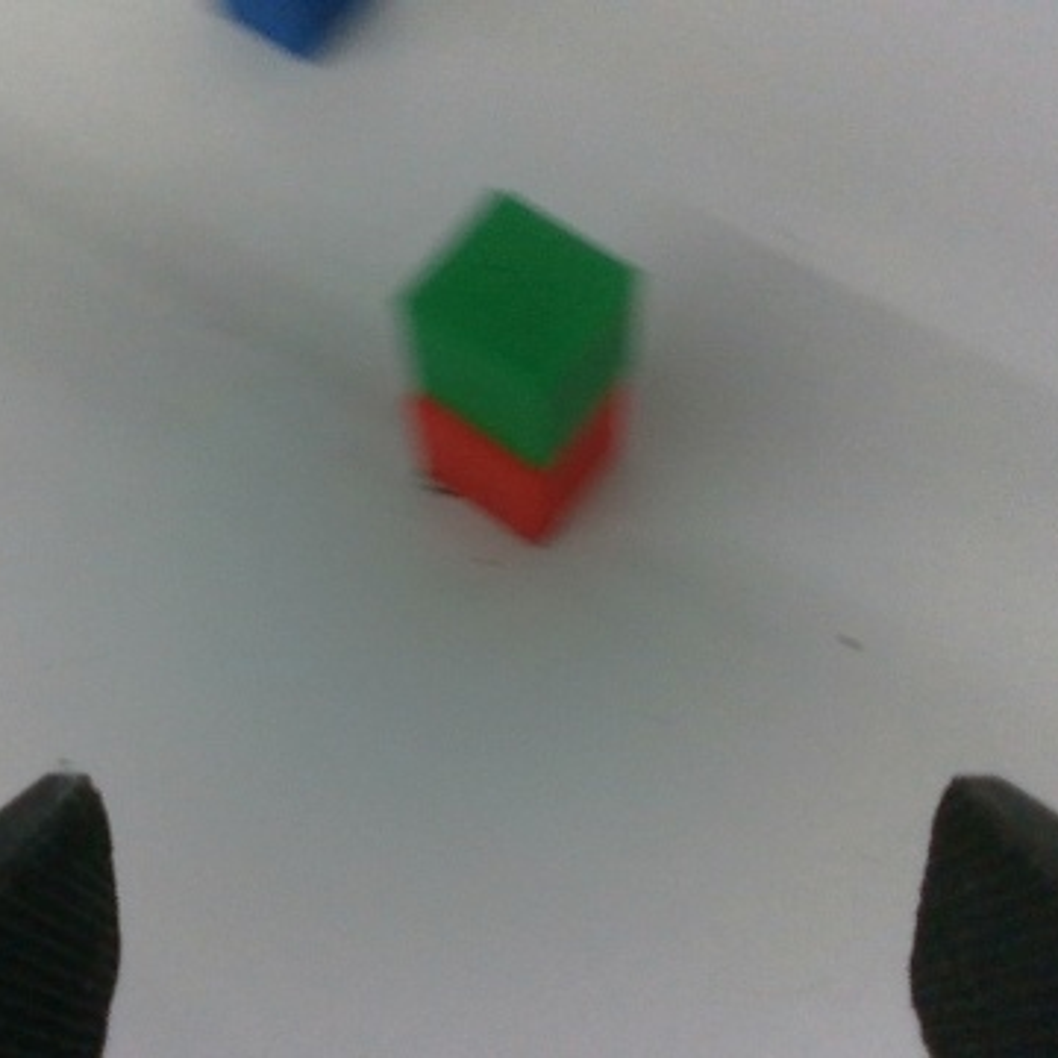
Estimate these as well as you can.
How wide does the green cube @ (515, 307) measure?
6.5 cm
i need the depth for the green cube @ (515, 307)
37.3 cm
